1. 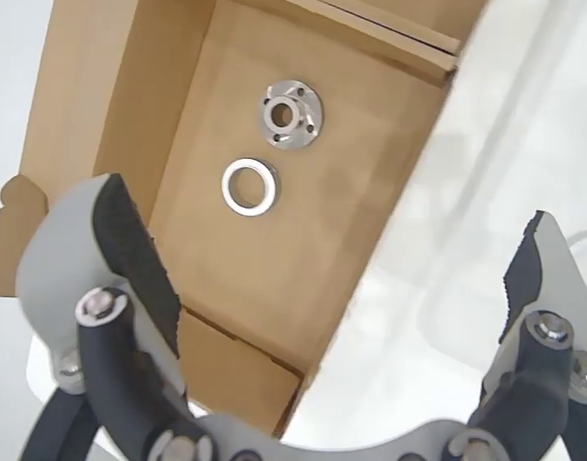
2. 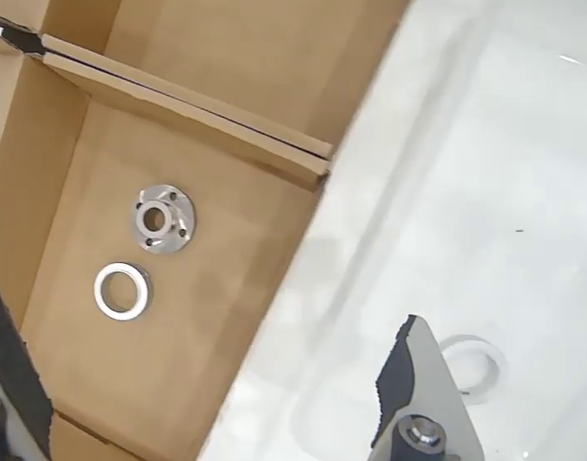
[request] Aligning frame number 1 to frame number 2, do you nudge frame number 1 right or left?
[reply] Left
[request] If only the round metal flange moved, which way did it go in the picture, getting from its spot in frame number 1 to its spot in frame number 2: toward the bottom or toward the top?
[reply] Toward the bottom
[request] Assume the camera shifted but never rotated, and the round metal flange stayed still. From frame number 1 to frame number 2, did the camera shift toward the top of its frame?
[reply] Yes
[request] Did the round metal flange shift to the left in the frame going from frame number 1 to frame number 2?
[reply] Yes
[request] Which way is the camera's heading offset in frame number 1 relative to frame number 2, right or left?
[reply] Left
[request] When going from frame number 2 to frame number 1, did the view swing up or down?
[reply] Down
